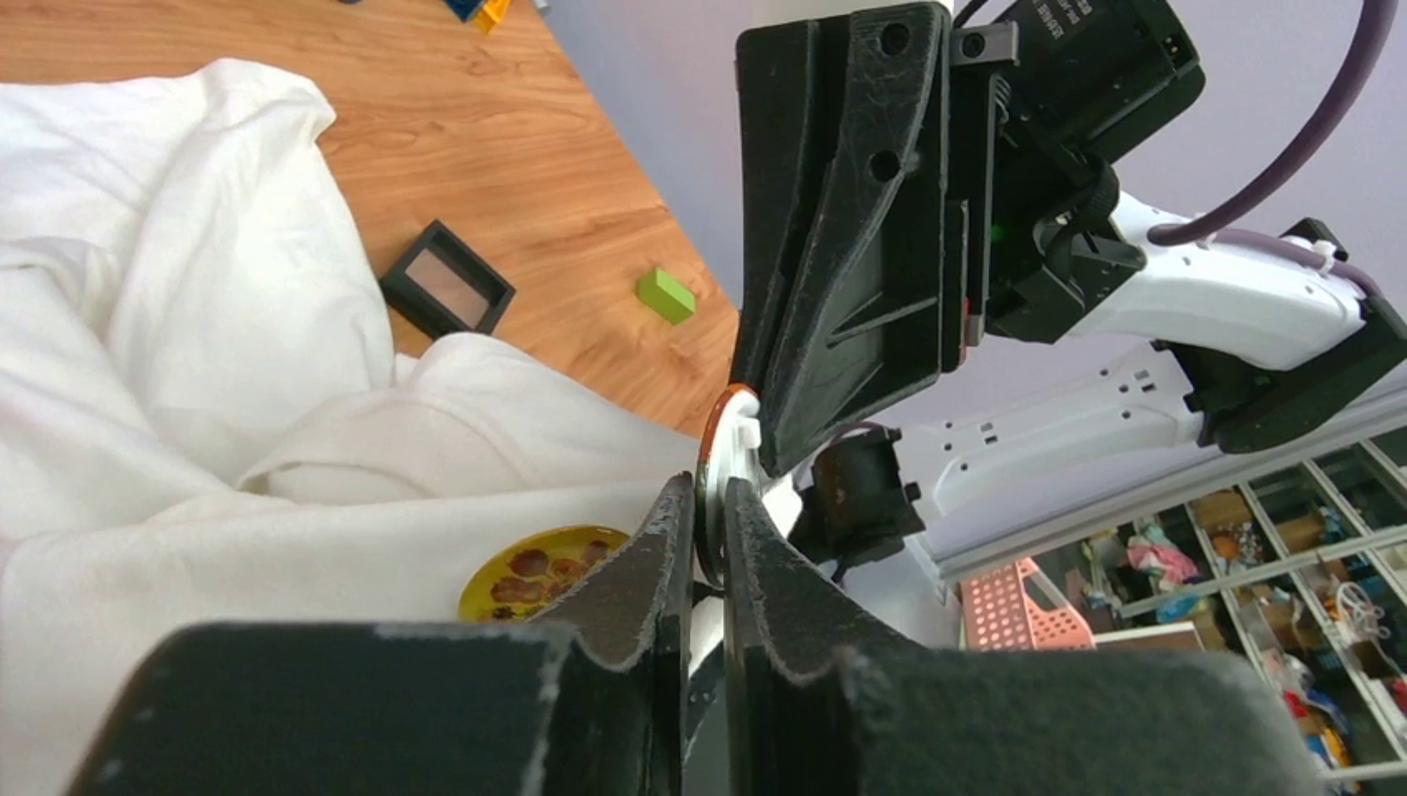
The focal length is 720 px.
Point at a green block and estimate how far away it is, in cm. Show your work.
Position in the image: (667, 292)
Endpoints: (643, 277), (690, 316)
Size in the image = √((690 − 643)² + (316 − 277)²) = 61 px
Physical size ≈ 5.6 cm
Distance from the camera = focal length × physical size ÷ size in the image = 720 × 5.6 ÷ 61 = 66.1 cm
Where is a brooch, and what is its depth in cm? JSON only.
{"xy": [727, 435], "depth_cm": 15.1}
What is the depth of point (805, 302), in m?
0.170
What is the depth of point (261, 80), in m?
0.412
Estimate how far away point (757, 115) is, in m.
0.193
